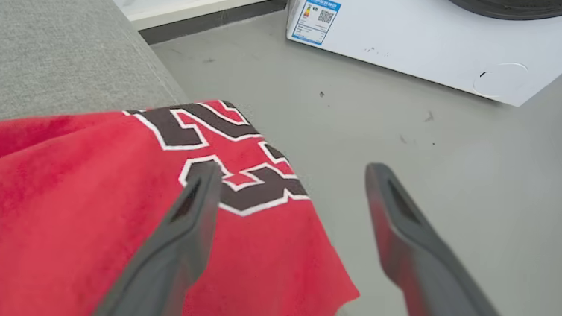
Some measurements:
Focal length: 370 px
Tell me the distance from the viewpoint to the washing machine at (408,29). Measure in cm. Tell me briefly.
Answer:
It's 74.0 cm away.
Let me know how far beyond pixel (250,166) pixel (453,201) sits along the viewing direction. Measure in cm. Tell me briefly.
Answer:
My estimate is 54.0 cm.
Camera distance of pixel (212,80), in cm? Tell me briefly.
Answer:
Roughly 67.1 cm from the viewpoint.
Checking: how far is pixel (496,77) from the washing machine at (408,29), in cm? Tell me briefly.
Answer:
roughly 28.4 cm
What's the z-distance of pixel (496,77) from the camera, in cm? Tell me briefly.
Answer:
The camera is 85.2 cm from pixel (496,77).
